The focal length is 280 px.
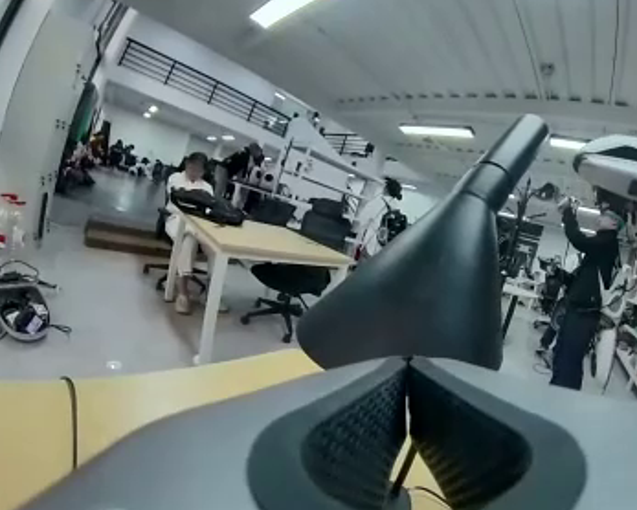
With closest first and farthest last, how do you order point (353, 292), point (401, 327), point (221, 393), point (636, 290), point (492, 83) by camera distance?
point (401, 327) → point (353, 292) → point (221, 393) → point (492, 83) → point (636, 290)

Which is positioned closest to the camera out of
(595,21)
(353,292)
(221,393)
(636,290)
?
(353,292)

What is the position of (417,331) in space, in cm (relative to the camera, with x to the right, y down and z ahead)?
(5.5, 4.5, 15.1)

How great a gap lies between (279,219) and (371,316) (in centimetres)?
365.0

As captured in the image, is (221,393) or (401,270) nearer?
(401,270)

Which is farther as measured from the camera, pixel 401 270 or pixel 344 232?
pixel 344 232

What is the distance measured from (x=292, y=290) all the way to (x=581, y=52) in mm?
3020

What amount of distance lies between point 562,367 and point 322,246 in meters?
2.08

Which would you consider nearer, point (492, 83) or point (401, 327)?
point (401, 327)

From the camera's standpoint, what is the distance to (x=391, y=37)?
219.2 cm

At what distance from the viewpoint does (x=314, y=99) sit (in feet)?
13.81

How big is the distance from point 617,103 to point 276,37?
12.697ft

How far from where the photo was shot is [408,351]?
0.15 m

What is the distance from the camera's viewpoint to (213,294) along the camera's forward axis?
1.52 meters

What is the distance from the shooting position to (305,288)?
2.21 meters

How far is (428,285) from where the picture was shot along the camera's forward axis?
161 mm

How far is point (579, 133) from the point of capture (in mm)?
2174

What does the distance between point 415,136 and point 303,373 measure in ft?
14.67

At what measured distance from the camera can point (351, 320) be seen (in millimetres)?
165

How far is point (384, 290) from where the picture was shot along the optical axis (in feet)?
0.55

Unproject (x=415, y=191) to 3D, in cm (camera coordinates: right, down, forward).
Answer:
(178.2, -118.4, 485.5)

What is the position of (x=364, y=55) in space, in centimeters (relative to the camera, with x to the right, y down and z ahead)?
(41.2, -230.2, 272.3)

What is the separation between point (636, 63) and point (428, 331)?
9.137ft
